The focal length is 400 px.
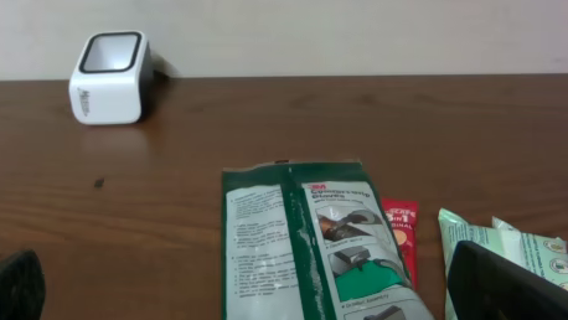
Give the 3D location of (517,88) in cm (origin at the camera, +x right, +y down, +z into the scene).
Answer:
(31.0, -9.6, 56.7)

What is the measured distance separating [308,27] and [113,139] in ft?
1.011

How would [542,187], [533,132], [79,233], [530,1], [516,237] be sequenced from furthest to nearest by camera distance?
[530,1], [533,132], [542,187], [79,233], [516,237]

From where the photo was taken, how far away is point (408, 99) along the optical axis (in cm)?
54.3

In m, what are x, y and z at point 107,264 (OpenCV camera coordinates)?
(-0.140, 0.083, 0.309)

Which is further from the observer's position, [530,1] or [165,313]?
[530,1]

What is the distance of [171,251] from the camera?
32.3cm

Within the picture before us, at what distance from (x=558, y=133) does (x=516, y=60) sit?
0.555 feet

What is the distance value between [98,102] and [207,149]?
158mm

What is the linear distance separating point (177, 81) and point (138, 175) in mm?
243

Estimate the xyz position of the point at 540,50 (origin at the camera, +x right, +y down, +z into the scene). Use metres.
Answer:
(0.352, -0.153, 0.586)

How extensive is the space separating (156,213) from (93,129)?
19.6 cm

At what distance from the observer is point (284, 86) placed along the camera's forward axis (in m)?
0.581

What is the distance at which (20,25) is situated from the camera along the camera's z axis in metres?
0.573

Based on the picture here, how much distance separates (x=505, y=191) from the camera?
389mm

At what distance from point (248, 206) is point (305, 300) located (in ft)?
0.355

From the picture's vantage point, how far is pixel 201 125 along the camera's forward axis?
490 mm

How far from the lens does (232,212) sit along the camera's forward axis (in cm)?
35.1

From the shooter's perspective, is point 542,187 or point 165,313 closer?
point 165,313

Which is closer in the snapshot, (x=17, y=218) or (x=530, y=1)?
(x=17, y=218)

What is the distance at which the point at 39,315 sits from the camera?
0.299 feet

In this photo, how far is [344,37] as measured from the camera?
578mm

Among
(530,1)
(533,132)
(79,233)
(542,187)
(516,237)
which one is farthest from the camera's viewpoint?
(530,1)
